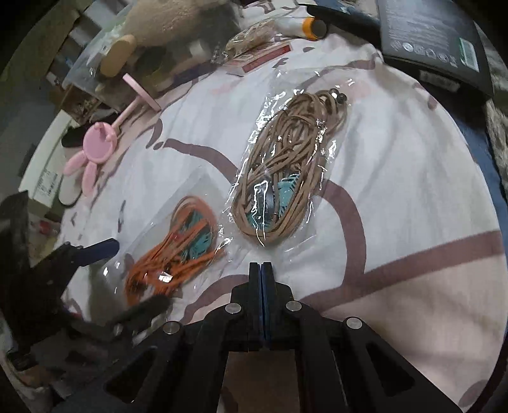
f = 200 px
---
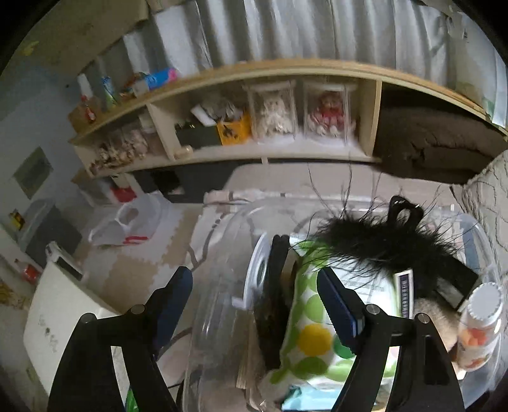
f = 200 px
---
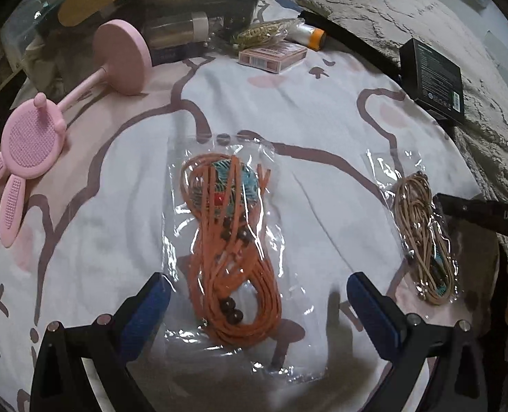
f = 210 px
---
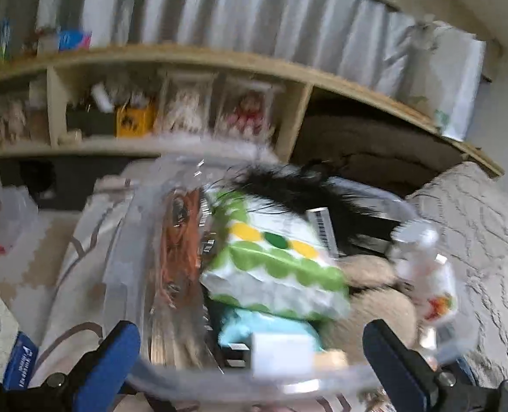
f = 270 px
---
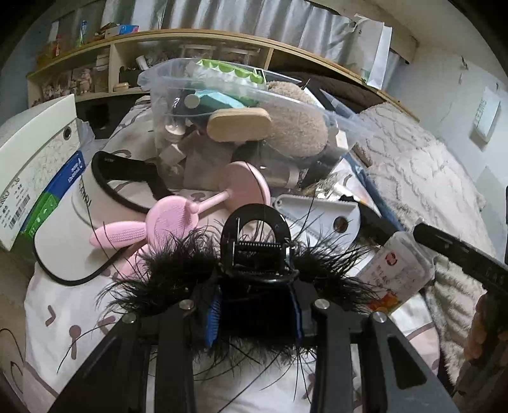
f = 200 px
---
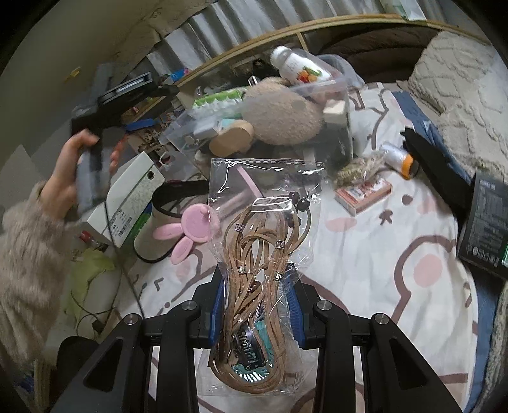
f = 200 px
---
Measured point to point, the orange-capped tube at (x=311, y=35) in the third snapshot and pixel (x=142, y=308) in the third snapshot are 38.7 cm apart.
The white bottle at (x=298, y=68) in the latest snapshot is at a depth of 22.6 cm.
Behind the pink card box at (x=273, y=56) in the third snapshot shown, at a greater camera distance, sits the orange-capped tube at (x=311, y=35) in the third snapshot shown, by 3.9 cm.
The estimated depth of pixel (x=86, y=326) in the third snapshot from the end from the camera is 27.9 cm.
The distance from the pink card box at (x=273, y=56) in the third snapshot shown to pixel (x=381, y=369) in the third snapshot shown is 32.1 cm.
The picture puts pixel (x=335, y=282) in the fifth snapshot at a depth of 13.3 cm.
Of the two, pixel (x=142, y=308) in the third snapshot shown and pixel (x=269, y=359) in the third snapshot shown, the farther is pixel (x=269, y=359) in the third snapshot shown.
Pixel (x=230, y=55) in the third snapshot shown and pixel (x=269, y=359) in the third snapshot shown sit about 32.1 cm from each other.
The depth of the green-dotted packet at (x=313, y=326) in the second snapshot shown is 12.5 cm.
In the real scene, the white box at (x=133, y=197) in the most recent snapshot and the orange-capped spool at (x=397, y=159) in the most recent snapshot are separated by 62.2 cm, point to point.
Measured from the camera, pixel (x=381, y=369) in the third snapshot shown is 9.0 cm away.
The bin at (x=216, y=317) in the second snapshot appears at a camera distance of 15.4 cm.
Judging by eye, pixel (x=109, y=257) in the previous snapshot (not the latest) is 19.3 cm from the camera.
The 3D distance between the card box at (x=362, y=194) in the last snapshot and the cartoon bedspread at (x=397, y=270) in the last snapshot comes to 13.5 cm.
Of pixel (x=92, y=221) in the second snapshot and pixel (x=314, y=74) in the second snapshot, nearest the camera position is pixel (x=314, y=74) in the second snapshot.
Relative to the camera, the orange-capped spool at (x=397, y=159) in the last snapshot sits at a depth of 27.1 cm.
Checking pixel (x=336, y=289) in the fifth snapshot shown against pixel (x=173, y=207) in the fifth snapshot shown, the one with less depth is pixel (x=336, y=289) in the fifth snapshot shown.
